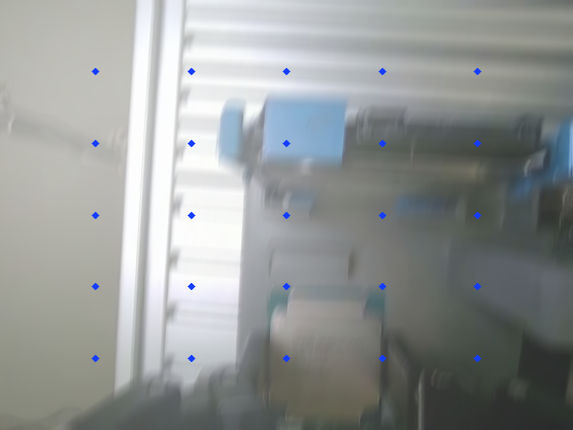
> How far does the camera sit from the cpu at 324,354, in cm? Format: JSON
{"result_cm": 13.6}
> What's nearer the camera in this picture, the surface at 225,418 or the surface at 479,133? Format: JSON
{"result": "surface at 225,418"}
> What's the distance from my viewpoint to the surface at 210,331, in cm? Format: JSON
{"result_cm": 28.9}
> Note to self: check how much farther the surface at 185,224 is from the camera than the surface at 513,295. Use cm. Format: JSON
{"result_cm": 12.5}
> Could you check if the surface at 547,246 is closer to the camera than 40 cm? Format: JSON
{"result": true}
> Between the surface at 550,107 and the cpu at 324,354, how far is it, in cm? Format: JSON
{"result_cm": 24.8}
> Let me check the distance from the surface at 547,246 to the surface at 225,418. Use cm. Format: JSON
{"result_cm": 24.5}
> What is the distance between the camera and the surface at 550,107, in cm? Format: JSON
{"result_cm": 27.4}
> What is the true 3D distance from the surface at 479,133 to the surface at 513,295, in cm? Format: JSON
{"result_cm": 7.9}
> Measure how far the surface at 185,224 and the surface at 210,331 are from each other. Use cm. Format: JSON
{"result_cm": 7.9}
